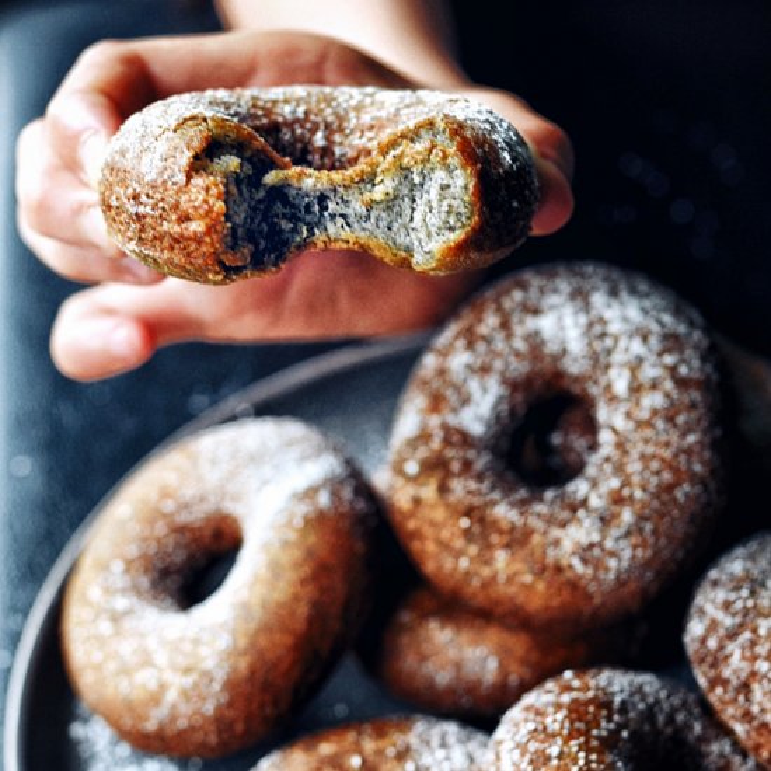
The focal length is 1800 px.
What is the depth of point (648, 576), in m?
0.407
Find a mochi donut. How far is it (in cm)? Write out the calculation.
Position in the image: (316, 178)
Endpoints: (101, 182), (534, 178)
Apparent size = sqrt((534 - 101)^2 + (182 - 178)^2) = 433 px
Actual size ≈ 7.8 cm
Depth = focal length * actual size / apparent size = 1800 * 7.8 / 433 = 32.4 cm
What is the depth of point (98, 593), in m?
0.442
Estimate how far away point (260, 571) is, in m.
0.420
